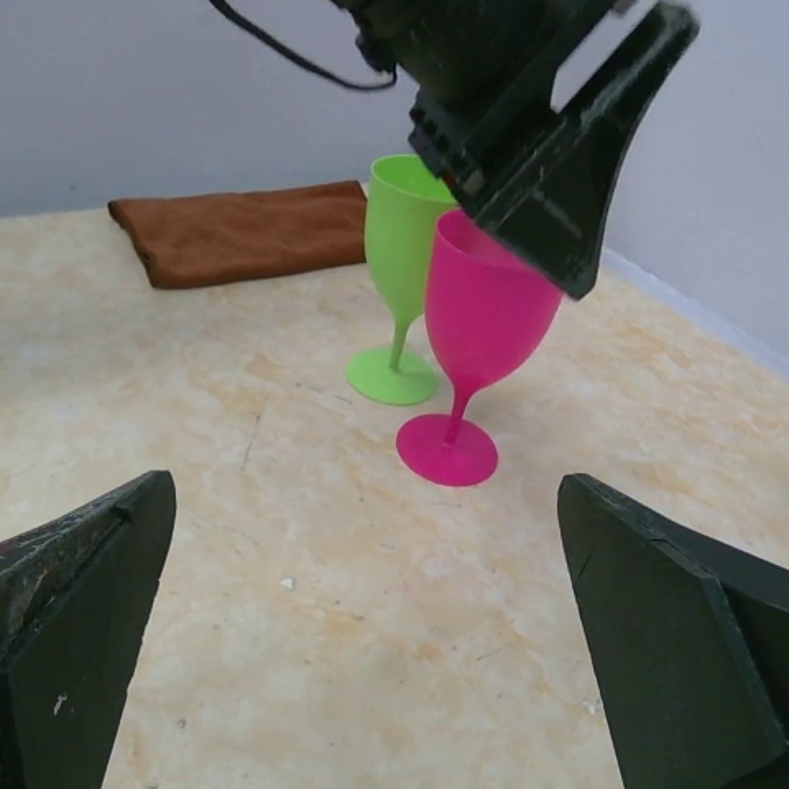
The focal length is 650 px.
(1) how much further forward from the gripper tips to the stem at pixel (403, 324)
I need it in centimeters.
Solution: 27.5 centimeters.
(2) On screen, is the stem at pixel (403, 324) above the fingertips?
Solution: Yes.
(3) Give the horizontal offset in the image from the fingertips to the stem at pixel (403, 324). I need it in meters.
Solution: Right 0.020 meters.
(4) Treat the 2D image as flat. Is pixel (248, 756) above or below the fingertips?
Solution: Below.
